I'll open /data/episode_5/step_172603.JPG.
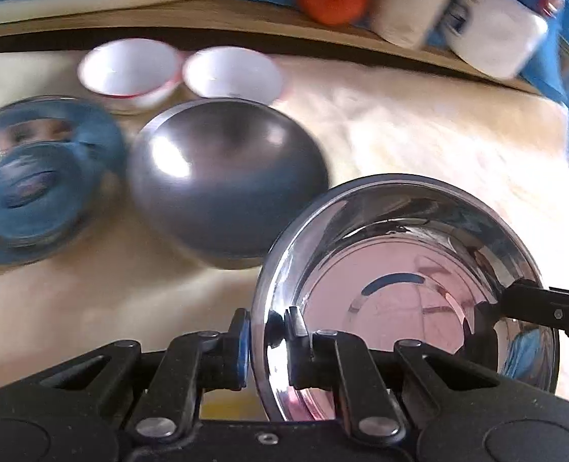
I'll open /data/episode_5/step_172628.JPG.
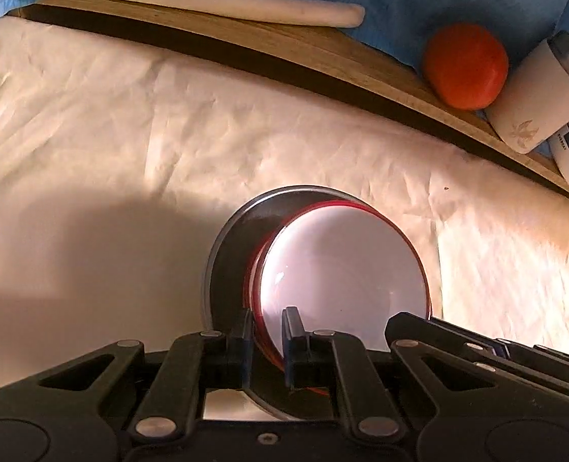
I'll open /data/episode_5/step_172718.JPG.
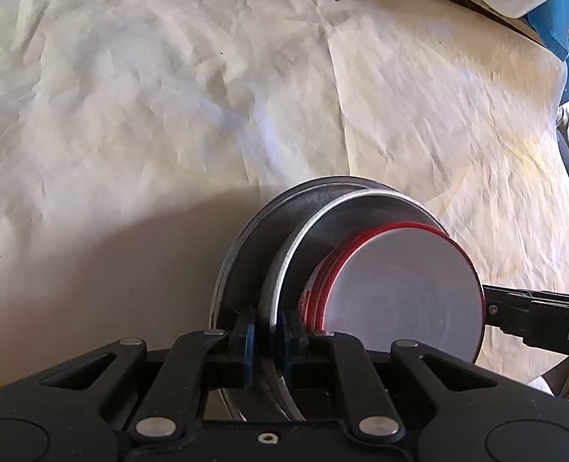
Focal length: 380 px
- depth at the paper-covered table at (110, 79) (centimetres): 19.7
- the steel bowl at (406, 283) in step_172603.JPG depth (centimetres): 19.1
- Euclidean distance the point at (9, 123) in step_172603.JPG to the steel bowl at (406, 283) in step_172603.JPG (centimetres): 31.7
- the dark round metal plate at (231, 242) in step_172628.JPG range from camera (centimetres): 17.3
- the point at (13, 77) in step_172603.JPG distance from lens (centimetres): 27.6
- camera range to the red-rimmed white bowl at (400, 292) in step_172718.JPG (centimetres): 15.8
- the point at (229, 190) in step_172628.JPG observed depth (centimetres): 24.9
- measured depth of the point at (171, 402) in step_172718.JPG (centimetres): 6.6
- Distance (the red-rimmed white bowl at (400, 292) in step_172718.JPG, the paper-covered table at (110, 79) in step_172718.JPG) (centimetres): 19.6
